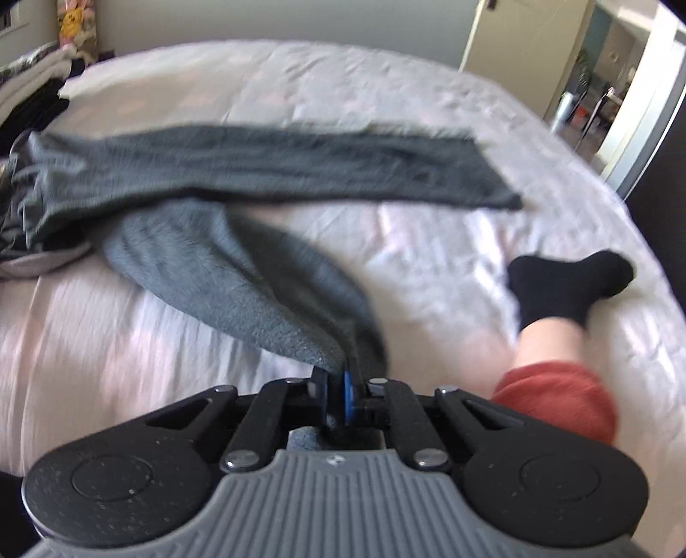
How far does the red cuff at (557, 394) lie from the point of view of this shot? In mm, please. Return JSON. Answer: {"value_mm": 163}
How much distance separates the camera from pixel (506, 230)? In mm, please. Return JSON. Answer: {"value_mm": 379}
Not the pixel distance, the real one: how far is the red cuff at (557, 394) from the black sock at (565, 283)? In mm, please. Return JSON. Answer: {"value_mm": 175}
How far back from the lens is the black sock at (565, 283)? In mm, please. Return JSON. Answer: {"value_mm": 283}
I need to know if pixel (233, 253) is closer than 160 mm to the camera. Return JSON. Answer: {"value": false}
